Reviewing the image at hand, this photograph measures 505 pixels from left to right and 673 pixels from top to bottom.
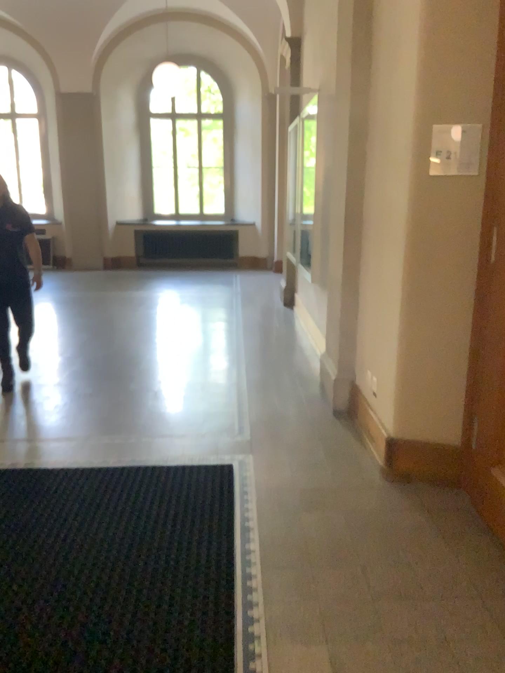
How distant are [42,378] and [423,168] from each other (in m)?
3.28

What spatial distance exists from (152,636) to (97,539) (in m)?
0.65

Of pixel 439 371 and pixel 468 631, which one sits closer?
pixel 468 631

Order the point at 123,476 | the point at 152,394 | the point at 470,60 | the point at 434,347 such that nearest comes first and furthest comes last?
the point at 470,60 < the point at 434,347 < the point at 123,476 < the point at 152,394

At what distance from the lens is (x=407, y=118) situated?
2.66m

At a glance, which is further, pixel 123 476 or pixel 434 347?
pixel 123 476

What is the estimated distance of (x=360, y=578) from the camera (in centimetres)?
218

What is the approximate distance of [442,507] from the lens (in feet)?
8.79

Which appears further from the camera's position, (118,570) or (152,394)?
(152,394)

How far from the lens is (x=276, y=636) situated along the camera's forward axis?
189cm

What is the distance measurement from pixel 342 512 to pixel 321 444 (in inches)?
29.0

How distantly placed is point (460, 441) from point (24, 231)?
3.39 metres

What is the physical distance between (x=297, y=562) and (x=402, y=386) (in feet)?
3.45

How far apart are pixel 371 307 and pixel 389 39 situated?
1392mm

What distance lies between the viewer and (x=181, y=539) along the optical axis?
2.43m

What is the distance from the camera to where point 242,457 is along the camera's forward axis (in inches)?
126

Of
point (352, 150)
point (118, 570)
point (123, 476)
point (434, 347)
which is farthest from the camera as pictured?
point (352, 150)

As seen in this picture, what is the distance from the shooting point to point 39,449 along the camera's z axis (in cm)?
328

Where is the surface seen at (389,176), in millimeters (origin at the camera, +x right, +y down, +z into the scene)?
(709, -788, 2910)

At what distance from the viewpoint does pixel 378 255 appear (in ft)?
10.2

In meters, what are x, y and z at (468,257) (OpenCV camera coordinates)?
(1.01, -0.33, 2.65)

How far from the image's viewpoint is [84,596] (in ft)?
6.84

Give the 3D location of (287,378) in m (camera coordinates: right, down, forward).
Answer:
(0.28, 0.39, 4.47)
